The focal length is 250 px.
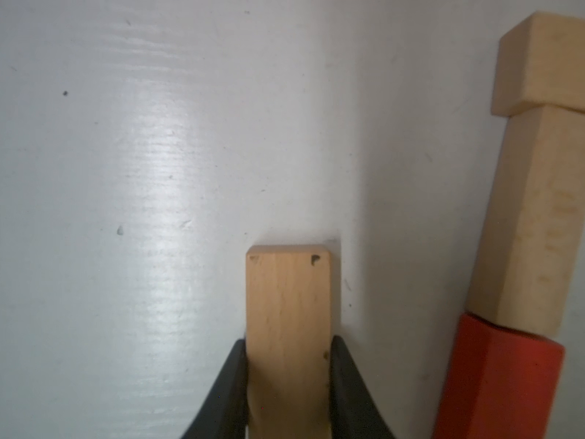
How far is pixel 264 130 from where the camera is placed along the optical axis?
92 mm

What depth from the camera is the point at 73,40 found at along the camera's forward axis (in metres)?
0.08

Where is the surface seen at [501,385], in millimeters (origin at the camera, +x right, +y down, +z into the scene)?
(74, 55, 92)

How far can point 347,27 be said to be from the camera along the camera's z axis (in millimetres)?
94

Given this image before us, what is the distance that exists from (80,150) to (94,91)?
0.81 inches

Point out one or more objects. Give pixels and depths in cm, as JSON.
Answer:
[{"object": "red block", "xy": [497, 381], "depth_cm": 9.2}, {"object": "beige block", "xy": [288, 297], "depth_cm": 8.1}]

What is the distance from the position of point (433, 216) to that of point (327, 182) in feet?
0.15

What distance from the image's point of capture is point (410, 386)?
105mm

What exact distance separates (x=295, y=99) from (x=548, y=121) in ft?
0.30

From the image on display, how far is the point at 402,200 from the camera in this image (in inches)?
3.94

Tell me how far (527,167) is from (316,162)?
75 mm

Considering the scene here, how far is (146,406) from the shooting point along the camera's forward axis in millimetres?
94

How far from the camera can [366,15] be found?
95 mm

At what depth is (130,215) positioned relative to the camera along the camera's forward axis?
0.09m

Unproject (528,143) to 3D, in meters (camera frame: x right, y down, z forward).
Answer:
(0.085, -0.026, 0.094)
